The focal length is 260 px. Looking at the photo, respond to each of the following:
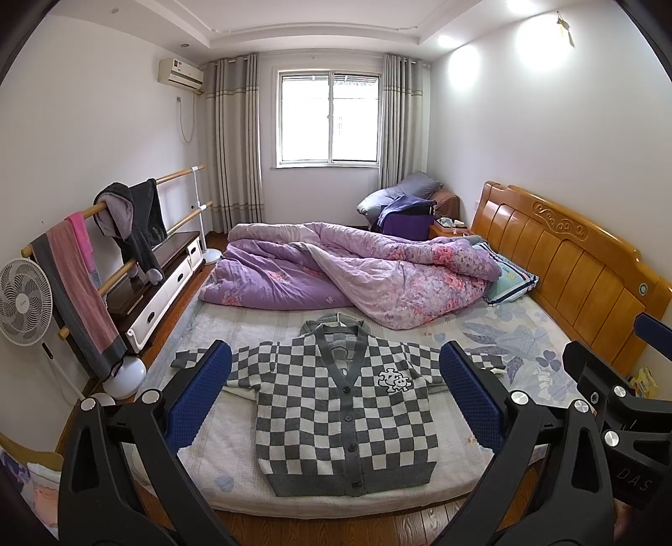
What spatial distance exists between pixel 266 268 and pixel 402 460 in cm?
112.9

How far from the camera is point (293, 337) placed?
1021mm

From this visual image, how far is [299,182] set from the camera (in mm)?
3180

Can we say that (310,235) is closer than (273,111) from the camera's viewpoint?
Yes

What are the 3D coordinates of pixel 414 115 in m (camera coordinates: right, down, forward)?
(1.033, -2.022, 2.823)

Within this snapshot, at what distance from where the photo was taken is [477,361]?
2.900ft

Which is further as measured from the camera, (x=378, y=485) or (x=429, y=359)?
(x=429, y=359)

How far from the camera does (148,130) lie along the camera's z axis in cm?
162.9

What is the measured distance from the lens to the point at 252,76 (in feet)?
7.740

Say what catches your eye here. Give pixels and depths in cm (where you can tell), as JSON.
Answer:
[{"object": "window", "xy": [330, 118]}, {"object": "purple floral quilt", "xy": [336, 273], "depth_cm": 126.0}, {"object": "wooden headboard", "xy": [576, 261]}, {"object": "checkered cardigan", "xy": [340, 424], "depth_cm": 66.1}, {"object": "bed sheet", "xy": [235, 458], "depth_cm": 55.1}, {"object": "striped pillow", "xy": [510, 277], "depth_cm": 128.6}]

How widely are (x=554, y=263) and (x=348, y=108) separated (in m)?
2.940

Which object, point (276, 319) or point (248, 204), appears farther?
point (248, 204)

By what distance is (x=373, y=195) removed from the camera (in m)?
2.978

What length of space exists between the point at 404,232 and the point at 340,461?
2.171 meters

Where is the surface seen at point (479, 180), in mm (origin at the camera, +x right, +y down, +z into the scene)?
(1327, -827, 2009)

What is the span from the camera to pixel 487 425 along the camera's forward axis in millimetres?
72

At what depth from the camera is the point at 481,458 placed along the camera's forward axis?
53.3cm

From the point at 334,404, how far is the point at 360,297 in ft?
1.849
